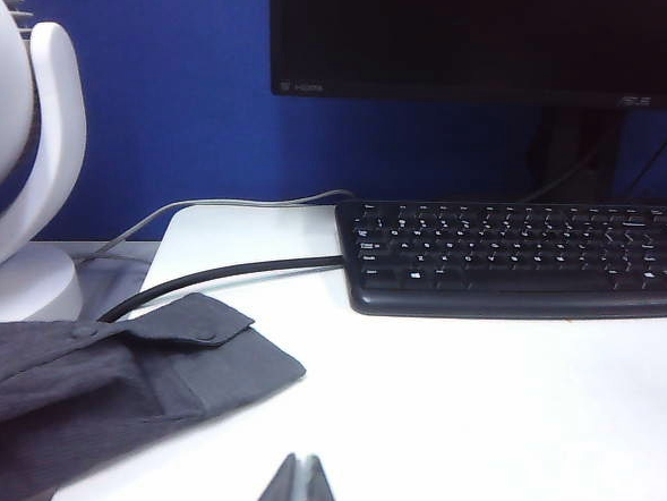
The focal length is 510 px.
[INFO] the folded grey cloth near <118, 370> range from camera (centimeters): 24
[INFO] farther of the spot at <291, 255> and the spot at <68, 218>: spot at <68, 218>
[INFO] range delta the spot at <185, 346> minus the spot at <413, 481> (centimeters): 6
[INFO] depth reading for the spot at <396, 323> (centimeters): 36
[INFO] the spot at <94, 83> distance to camera (centimeters): 51
[INFO] the spot at <222, 43> distance to camera (centimeters): 50
